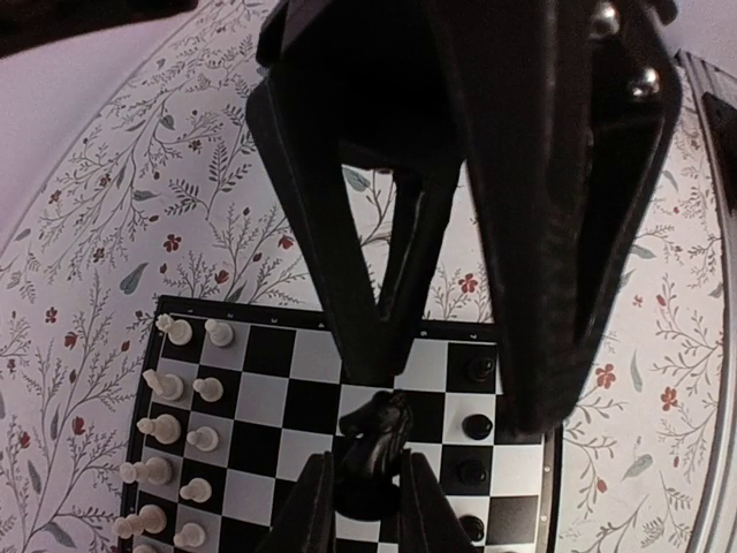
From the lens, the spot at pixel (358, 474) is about 3.3 in away.
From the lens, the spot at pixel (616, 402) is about 9.0 in away.
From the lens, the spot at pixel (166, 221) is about 12.1 in away.
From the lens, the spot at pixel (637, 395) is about 9.0 in away.
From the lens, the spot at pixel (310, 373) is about 9.3 in away.
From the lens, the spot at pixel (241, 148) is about 13.2 in away.
